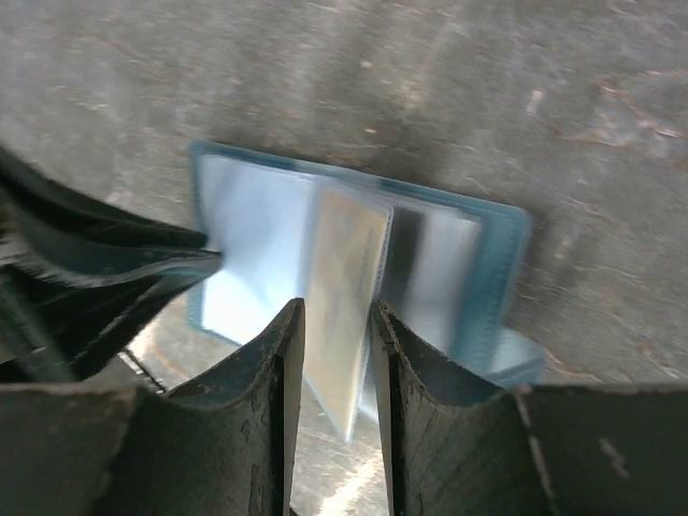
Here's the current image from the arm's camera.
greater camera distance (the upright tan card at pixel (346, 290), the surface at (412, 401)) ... The upright tan card at pixel (346, 290)
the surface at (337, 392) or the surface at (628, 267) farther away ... The surface at (337, 392)
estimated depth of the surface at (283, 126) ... 18.9 cm
